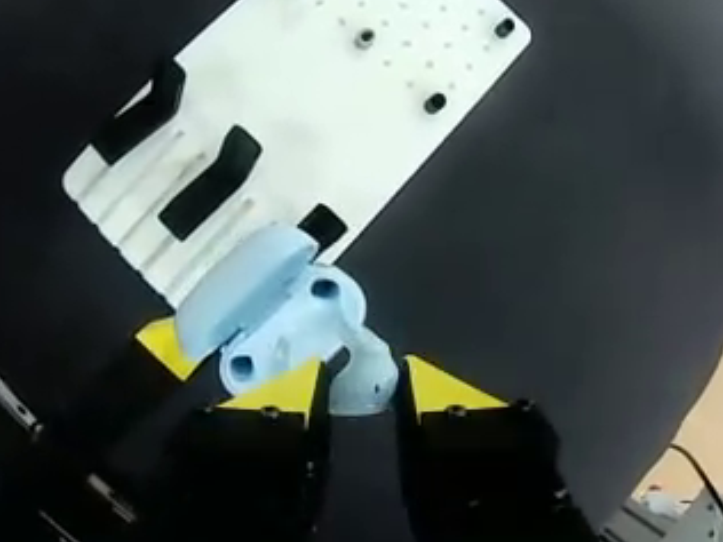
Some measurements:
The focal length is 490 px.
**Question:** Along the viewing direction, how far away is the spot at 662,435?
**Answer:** About 347 millimeters.

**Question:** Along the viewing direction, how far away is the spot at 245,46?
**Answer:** About 270 millimeters.

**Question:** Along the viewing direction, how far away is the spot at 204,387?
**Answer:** About 281 millimeters.

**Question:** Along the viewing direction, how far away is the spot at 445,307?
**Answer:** About 303 millimeters.

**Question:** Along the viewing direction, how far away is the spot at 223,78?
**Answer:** About 269 millimeters.

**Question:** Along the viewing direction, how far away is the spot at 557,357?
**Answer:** About 320 millimeters.

